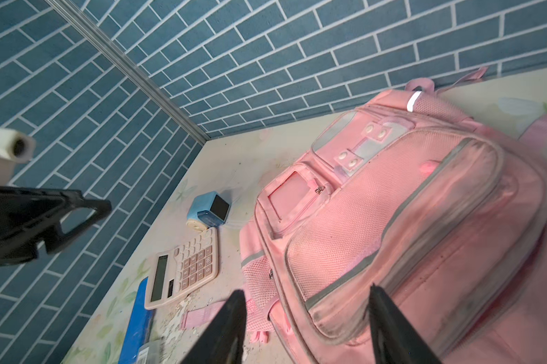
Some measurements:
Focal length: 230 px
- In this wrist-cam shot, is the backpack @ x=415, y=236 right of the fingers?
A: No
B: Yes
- B
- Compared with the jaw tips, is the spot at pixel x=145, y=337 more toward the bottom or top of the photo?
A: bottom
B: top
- A
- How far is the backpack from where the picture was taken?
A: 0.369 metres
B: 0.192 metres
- B
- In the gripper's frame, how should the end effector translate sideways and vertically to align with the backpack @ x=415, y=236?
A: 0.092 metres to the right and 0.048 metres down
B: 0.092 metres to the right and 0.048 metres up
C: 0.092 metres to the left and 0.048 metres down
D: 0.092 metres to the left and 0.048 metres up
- A
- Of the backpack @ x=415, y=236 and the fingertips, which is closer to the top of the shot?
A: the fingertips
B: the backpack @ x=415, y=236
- B
